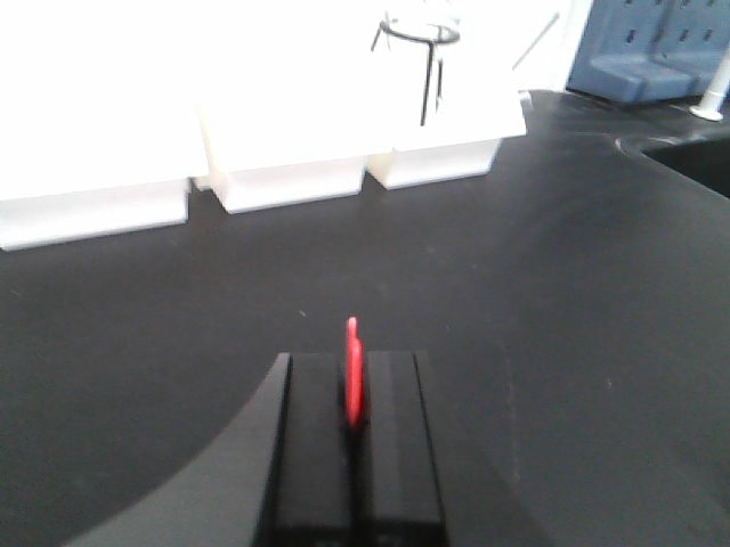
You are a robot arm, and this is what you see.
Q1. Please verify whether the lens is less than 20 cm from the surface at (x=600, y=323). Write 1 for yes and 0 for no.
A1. 0

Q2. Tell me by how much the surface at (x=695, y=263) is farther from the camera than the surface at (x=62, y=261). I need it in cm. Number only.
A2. 9.2

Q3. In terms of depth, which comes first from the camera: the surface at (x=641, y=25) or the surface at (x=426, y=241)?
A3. surface at (x=426, y=241)

